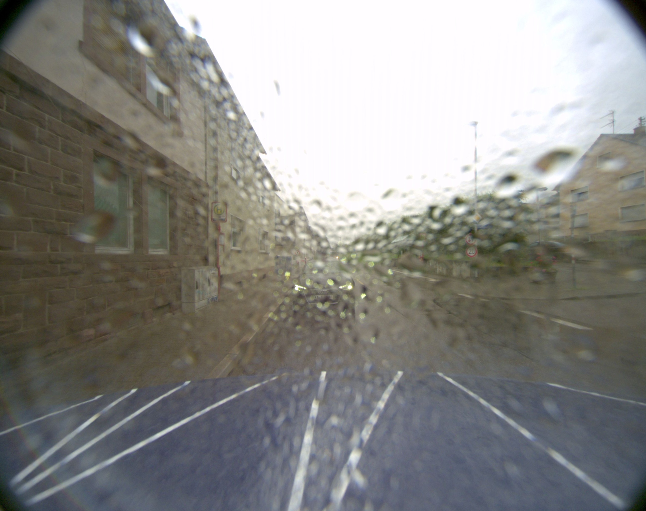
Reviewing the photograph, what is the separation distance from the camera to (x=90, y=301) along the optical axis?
3.45 metres

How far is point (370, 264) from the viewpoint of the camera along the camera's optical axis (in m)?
30.1

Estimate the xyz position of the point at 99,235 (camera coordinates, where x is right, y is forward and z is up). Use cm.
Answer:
(-389, 392, 40)

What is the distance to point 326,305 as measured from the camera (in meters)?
5.84

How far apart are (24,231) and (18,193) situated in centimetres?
44

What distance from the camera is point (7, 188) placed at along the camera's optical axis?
2577 millimetres

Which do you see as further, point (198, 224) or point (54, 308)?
point (198, 224)

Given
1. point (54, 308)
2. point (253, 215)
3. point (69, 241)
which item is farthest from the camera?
point (253, 215)

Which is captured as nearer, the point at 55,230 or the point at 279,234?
the point at 55,230

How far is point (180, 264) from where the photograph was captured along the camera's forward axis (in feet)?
18.6

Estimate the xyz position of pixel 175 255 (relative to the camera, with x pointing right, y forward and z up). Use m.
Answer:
(-3.65, 5.57, 0.06)

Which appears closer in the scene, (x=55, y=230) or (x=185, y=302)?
(x=55, y=230)

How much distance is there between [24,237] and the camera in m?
2.73

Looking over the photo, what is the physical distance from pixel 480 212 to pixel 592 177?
1987 centimetres

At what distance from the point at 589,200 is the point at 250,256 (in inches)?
1280

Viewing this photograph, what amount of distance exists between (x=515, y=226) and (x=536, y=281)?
3.93 metres

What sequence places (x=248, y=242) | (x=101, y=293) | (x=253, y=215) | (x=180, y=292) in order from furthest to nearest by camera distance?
1. (x=253, y=215)
2. (x=248, y=242)
3. (x=180, y=292)
4. (x=101, y=293)

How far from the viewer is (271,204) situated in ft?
52.0

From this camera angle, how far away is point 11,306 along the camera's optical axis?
258 cm

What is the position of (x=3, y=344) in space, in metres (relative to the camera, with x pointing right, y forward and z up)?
(-3.56, 2.51, -0.95)

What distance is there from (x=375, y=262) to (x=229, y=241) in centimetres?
2355

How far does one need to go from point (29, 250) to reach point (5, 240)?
0.75 feet

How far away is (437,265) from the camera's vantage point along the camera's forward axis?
1555 centimetres
